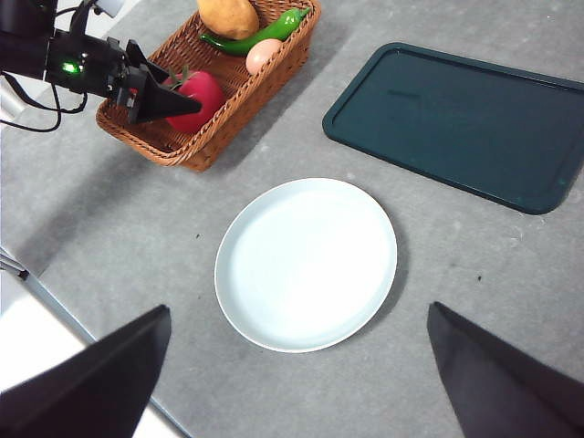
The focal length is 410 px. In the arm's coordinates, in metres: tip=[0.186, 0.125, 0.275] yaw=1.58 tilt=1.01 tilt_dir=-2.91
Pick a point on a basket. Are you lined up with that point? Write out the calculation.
Basket: at (229, 119)
Spot straight below the gripper: (400, 433)
Error right in the picture ≈ -0.154 m
Error up in the picture ≈ 0.335 m
Picture right, in the arm's axes = (cos(yaw), sin(yaw)) = (cos(1.58), sin(1.58)) = (-0.009, 1.000)
Picture up, in the arm's axes = (-sin(yaw), cos(yaw)) = (-1.000, -0.009)
Move = error right · picture right + error up · picture up = -0.154 · (-0.009, 1.000) + 0.335 · (-1.000, -0.009) = (-0.334, -0.157) m
Target = tip + move = (0.186, 0.125) + (-0.334, -0.157) = (-0.148, -0.032) m
Distance to move = √((-0.334)² + (-0.157)²) = 0.369 m
Lined up (within 0.02 m)? 0.369 ≥ 0.02, so no
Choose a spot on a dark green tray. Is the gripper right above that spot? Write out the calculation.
Dark green tray: at (456, 123)
Spot straight below the gripper: (400, 433)
Error right in the picture ≈ 0.100 m
Error up in the picture ≈ 0.295 m
Picture right, in the arm's axes = (cos(yaw), sin(yaw)) = (cos(1.58), sin(1.58)) = (-0.009, 1.000)
Picture up, in the arm's axes = (-sin(yaw), cos(yaw)) = (-1.000, -0.009)
Move = error right · picture right + error up · picture up = 0.100 · (-0.009, 1.000) + 0.295 · (-1.000, -0.009) = (-0.296, 0.097) m
Target = tip + move = (0.186, 0.125) + (-0.296, 0.097) = (-0.110, 0.222) m
Distance to move = √((-0.296)² + 0.097²) = 0.311 m
Lined up (within 0.02 m)? 0.311 ≥ 0.02, so no
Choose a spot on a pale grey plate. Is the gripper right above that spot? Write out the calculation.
Pale grey plate: at (306, 265)
Spot straight below the gripper: (400, 433)
Error right in the picture ≈ -0.072 m
Error up in the picture ≈ 0.150 m
Picture right, in the arm's axes = (cos(yaw), sin(yaw)) = (cos(1.58), sin(1.58)) = (-0.009, 1.000)
Picture up, in the arm's axes = (-sin(yaw), cos(yaw)) = (-1.000, -0.009)
Move = error right · picture right + error up · picture up = -0.072 · (-0.009, 1.000) + 0.150 · (-1.000, -0.009) = (-0.149, -0.073) m
Target = tip + move = (0.186, 0.125) + (-0.149, -0.073) = (0.037, 0.052) m
Distance to move = √((-0.149)² + (-0.073)²) = 0.166 m
Lined up (within 0.02 m)? 0.166 ≥ 0.02, so no
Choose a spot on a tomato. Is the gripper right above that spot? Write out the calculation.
Tomato: at (203, 91)
Spot straight below the gripper: (400, 433)
Error right in the picture ≈ -0.180 m
Error up in the picture ≈ 0.364 m
Picture right, in the arm's axes = (cos(yaw), sin(yaw)) = (cos(1.58), sin(1.58)) = (-0.009, 1.000)
Picture up, in the arm's axes = (-sin(yaw), cos(yaw)) = (-1.000, -0.009)
Move = error right · picture right + error up · picture up = -0.180 · (-0.009, 1.000) + 0.364 · (-1.000, -0.009) = (-0.362, -0.183) m
Target = tip + move = (0.186, 0.125) + (-0.362, -0.183) = (-0.176, -0.058) m
Distance to move = √((-0.362)² + (-0.183)²) = 0.406 m
Lined up (within 0.02 m)? 0.406 ≥ 0.02, so no
